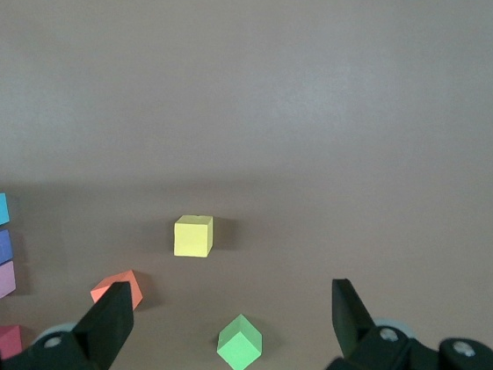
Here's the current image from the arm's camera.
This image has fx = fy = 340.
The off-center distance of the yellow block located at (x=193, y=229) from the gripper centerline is 0.093 m left.
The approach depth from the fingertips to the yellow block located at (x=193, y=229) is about 0.423 m.
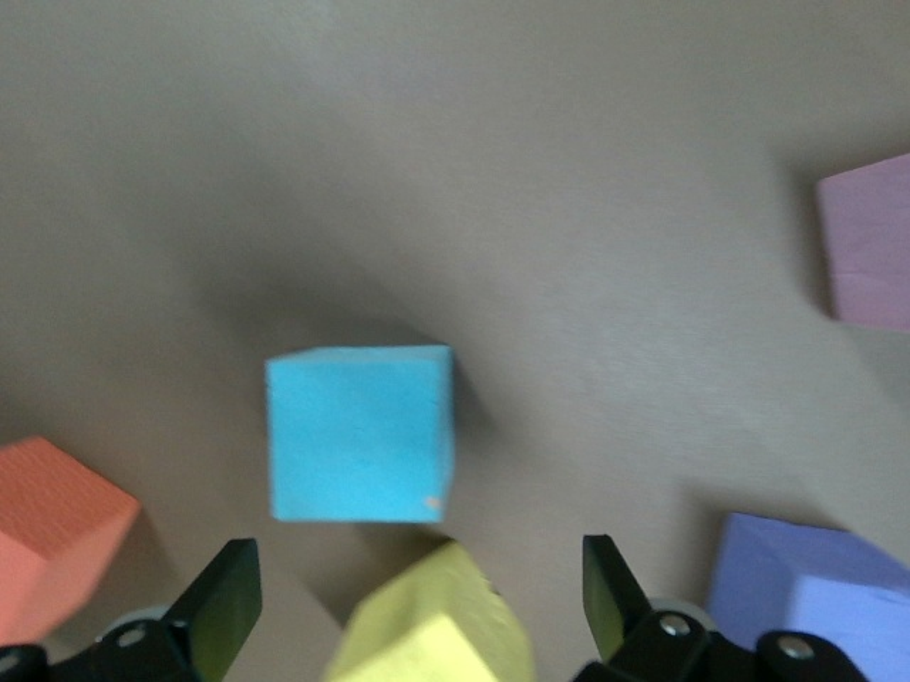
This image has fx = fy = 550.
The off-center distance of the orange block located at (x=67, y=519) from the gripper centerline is 0.152 m left.
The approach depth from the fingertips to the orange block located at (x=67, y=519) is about 0.063 m.
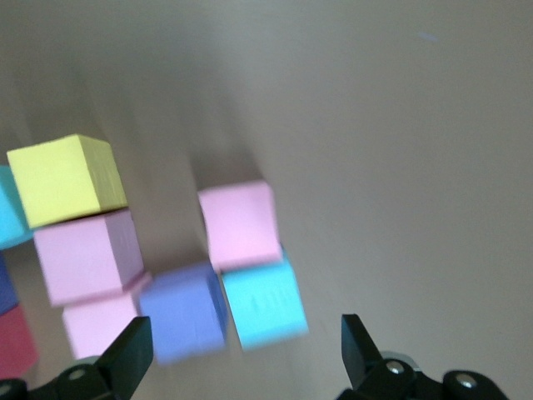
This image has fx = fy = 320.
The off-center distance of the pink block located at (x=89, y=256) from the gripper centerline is 0.138 m left.
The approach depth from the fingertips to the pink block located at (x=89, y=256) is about 0.106 m.
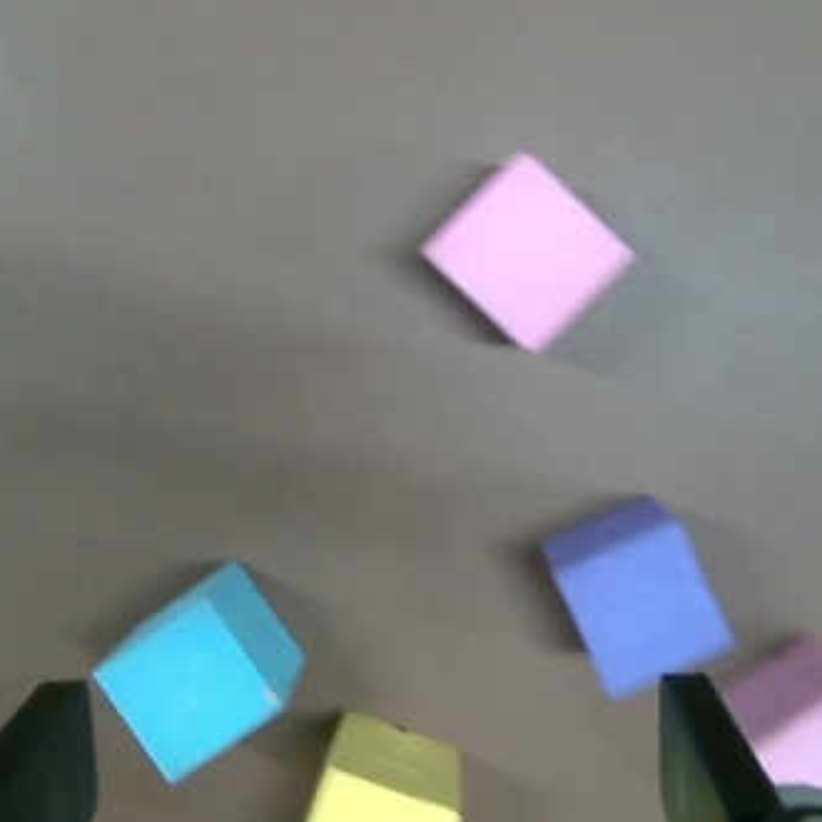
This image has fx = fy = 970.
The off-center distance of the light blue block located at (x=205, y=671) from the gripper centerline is 0.087 m left.
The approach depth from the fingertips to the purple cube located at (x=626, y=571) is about 0.234 m.
